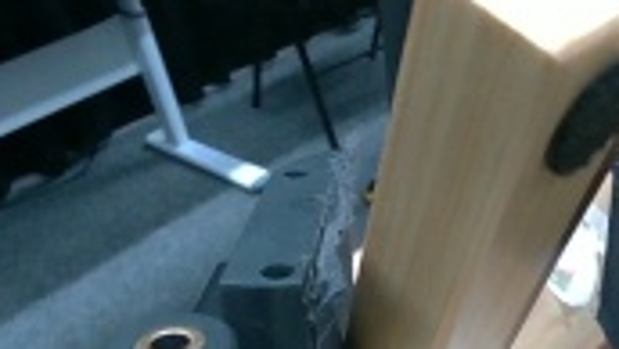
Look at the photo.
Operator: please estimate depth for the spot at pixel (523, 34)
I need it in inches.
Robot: It's about 2.6 in away.
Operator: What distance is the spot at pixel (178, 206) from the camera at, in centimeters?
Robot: It's 198.3 cm away.
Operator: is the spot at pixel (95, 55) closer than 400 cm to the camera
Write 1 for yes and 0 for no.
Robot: 1
